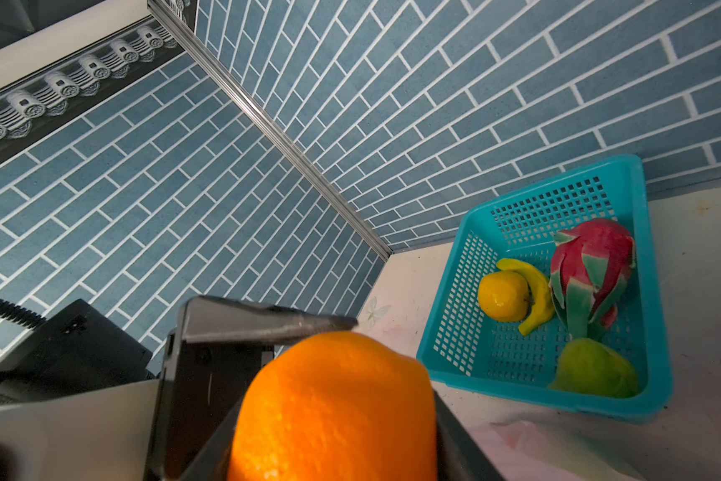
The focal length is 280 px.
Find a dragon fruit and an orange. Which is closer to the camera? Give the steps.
Dragon fruit: at (593, 262), depth ~ 35.6 cm
Orange: at (337, 417), depth ~ 6.5 cm
Comparison: 6.5 < 35.6
Closer to the camera: orange
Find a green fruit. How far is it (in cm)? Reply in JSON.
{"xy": [593, 370], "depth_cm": 29.7}
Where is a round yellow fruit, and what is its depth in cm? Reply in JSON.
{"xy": [504, 297], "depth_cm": 43.7}
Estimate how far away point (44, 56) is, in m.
0.611
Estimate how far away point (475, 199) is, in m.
0.669
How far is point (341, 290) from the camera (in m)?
0.918
